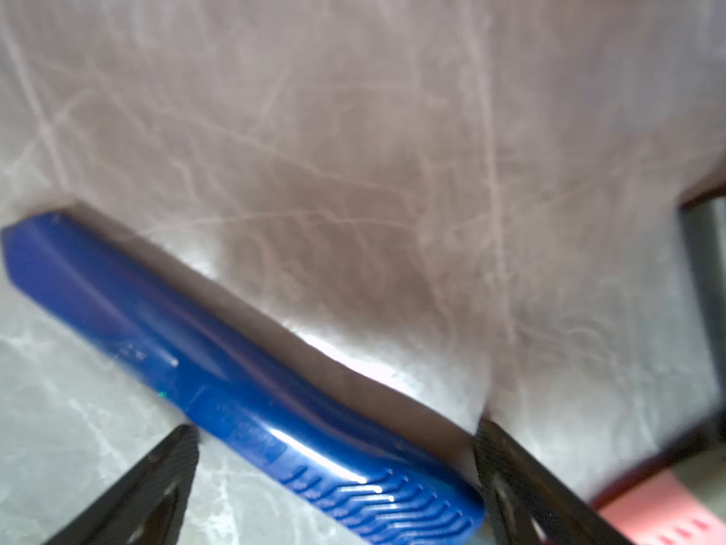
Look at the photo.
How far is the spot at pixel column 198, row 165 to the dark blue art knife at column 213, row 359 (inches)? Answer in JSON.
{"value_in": 1.7}
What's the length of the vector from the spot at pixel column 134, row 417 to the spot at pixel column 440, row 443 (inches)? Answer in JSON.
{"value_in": 3.8}
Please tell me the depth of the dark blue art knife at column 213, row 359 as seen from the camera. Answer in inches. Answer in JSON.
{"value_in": 2.9}
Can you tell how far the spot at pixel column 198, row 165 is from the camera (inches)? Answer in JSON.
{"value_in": 2.5}
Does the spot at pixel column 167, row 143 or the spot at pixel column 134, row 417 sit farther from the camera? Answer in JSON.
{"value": "spot at pixel column 134, row 417"}
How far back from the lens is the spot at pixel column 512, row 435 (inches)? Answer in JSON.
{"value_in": 3.9}
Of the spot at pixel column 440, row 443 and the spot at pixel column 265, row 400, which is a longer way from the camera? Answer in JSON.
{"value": "spot at pixel column 440, row 443"}
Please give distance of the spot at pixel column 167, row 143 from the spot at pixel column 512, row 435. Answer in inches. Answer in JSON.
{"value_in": 4.7}
